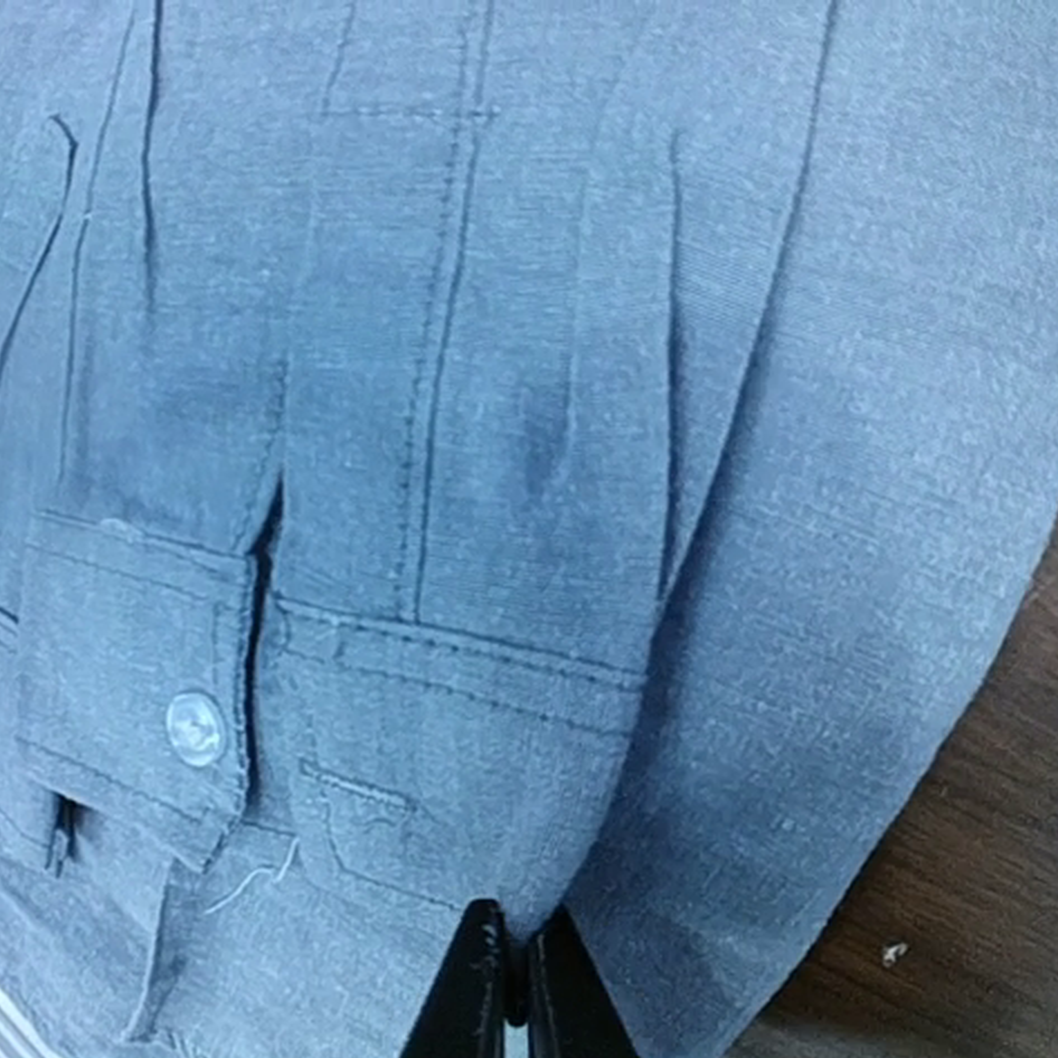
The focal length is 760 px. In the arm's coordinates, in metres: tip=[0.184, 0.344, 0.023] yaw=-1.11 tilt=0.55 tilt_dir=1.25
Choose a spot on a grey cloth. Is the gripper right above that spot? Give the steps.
Grey cloth: pixel (470, 448)
Spot straight below the gripper: (515, 938)
Offset right in the image ≈ -0.003 m
Offset up in the image ≈ 0.064 m
Image right, in the arm's axes = (cos(yaw), sin(yaw)) = (cos(-1.11), sin(-1.11)) = (0.445, -0.896)
Image up, in the arm's axes = (-sin(yaw), cos(yaw)) = (0.896, 0.445)
Move = offset right × image right + offset up × image up = -0.003 × (0.445, -0.896) + 0.064 × (0.896, 0.445) = (0.056, 0.031) m
New position = tip + move = (0.184, 0.344) + (0.056, 0.031) = (0.240, 0.375) m
Distance to move = √(0.056² + 0.031²) = 0.064 m
Lined up (within 0.02 m)? 0.064 ≥ 0.02, so no
